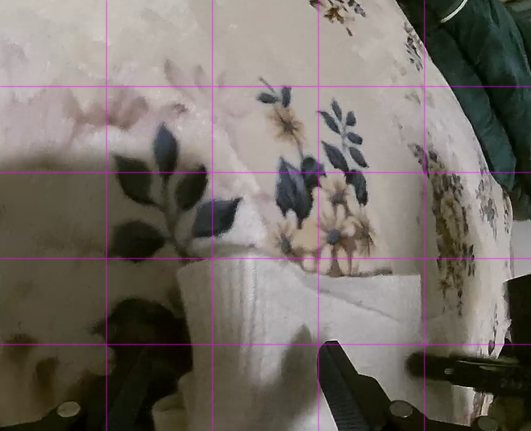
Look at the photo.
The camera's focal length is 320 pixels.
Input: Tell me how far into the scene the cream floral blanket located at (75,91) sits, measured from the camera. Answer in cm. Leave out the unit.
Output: 13
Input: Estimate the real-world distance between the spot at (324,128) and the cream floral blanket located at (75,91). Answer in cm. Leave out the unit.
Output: 18
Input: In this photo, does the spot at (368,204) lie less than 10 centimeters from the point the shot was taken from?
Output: nope
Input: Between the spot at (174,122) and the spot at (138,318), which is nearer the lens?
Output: spot at (138,318)
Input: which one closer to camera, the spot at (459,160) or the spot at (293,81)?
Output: spot at (293,81)
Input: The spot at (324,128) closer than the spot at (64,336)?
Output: nope
